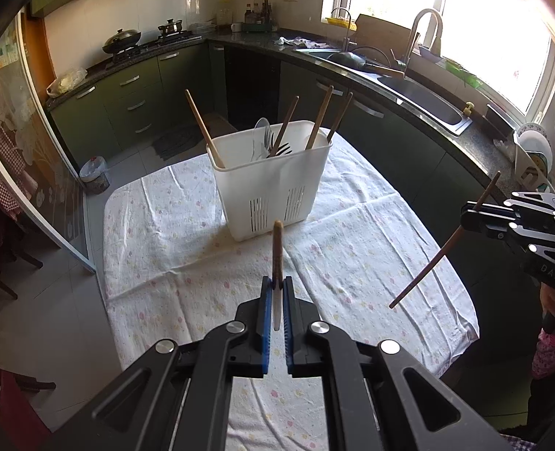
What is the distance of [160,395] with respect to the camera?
4.4cm

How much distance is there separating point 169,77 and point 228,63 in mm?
497

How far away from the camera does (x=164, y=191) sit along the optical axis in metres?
0.41

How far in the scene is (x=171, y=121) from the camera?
5.261 feet

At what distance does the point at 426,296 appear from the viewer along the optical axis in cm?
31.2

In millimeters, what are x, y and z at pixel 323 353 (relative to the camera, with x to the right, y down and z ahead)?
(16, 46, 70)

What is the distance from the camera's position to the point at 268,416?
8.33 inches

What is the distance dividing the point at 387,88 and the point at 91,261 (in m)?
1.69

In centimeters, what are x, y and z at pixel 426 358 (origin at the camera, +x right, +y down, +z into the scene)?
(23.8, 21.0, 25.2)

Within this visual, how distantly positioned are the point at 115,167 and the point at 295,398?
2003 mm

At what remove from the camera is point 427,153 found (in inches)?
22.19

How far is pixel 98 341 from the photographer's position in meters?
0.78

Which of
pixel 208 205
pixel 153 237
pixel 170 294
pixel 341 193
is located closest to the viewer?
pixel 170 294

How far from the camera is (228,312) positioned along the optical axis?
0.959 feet

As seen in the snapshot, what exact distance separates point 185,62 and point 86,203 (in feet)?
4.26

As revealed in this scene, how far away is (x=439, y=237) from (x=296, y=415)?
746 millimetres

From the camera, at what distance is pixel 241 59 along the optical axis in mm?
1070

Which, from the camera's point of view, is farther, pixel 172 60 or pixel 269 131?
pixel 172 60

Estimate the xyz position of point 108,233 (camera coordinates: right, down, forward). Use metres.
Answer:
(-0.327, 0.015, 0.346)

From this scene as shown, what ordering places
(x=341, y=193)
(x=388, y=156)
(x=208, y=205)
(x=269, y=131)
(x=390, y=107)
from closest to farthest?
1. (x=269, y=131)
2. (x=208, y=205)
3. (x=341, y=193)
4. (x=390, y=107)
5. (x=388, y=156)

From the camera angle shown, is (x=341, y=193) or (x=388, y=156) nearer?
(x=341, y=193)

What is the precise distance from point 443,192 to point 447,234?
15.8cm

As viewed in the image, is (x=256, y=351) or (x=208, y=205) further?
(x=208, y=205)
